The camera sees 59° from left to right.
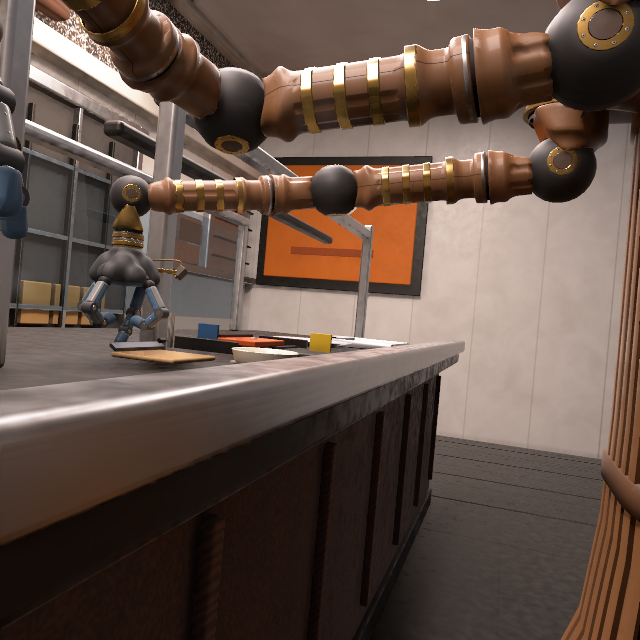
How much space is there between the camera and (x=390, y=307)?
570.7 centimetres

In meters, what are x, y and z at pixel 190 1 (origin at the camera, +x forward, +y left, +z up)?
(4.499, 1.039, 2.556)

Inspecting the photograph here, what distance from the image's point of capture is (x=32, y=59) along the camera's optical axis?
3.357 metres

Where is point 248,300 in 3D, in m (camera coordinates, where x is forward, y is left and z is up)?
(6.210, 0.792, 0.216)

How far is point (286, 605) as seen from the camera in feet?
3.581

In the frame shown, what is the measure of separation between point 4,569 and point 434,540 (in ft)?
9.019

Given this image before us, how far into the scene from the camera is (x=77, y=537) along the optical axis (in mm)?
375

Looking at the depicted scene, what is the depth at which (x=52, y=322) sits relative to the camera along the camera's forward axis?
3.555 m

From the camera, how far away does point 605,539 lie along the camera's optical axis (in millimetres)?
847

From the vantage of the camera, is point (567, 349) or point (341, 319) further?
point (341, 319)

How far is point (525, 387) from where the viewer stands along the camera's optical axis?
5.284 meters

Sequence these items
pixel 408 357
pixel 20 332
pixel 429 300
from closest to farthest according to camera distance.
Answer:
pixel 408 357
pixel 20 332
pixel 429 300

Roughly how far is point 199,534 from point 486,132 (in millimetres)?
5464

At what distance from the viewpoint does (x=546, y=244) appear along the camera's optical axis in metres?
5.255

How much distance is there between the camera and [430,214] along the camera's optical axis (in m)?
5.601

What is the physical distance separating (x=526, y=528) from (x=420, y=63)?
118.04 inches

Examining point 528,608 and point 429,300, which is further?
point 429,300

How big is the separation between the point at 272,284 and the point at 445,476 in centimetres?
291.5

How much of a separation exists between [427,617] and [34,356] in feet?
5.516

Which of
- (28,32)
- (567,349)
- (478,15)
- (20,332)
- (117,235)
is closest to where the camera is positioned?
(28,32)

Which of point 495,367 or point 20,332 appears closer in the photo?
point 20,332

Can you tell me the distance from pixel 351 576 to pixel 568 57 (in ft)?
4.719

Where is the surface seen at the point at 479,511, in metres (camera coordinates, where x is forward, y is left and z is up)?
(3.297, -0.938, -1.126)
